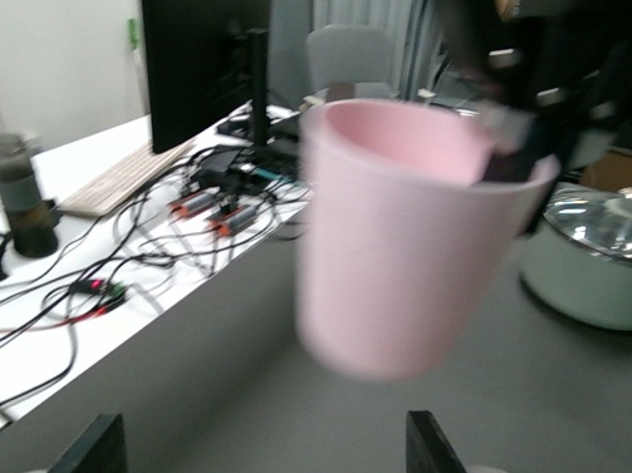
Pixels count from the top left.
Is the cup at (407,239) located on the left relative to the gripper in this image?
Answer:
No
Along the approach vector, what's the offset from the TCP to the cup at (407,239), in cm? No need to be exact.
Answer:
Approx. 6 centimetres
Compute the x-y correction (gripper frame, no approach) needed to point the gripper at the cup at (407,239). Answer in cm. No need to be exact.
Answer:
Right: 6 centimetres, up: 7 centimetres
